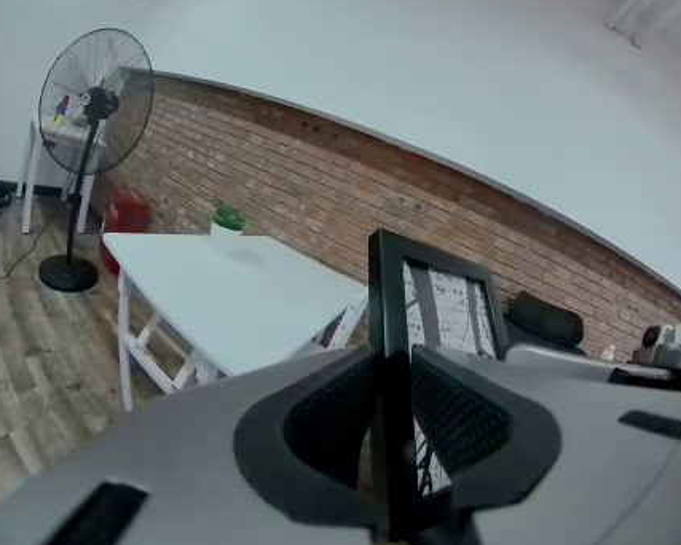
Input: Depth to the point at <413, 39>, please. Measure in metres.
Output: 0.779 metres
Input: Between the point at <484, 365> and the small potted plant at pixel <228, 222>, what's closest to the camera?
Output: the point at <484, 365>
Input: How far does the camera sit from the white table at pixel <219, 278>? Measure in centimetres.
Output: 68.0 centimetres
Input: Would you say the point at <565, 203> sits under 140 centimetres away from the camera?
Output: yes
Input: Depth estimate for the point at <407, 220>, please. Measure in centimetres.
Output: 107.8 centimetres
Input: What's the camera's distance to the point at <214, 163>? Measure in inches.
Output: 52.9 inches
